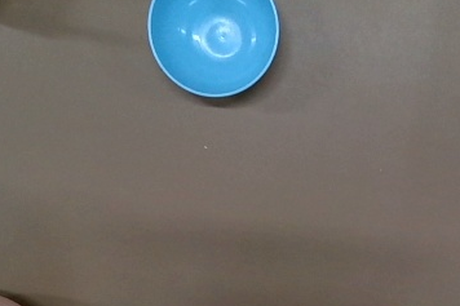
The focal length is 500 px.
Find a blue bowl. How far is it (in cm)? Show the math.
Position in the image: (212, 14)
Edge pixels: (147, 27), (278, 27)
Apparent span = 278 - 147 = 131 px
Actual span ≈ 13.4 cm
Distance from the camera = focal length * actual span / apparent span = 500 * 13.4 / 131 = 51.1 cm
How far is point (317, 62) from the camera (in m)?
0.564
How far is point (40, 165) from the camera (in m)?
0.596
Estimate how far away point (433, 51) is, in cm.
55.8
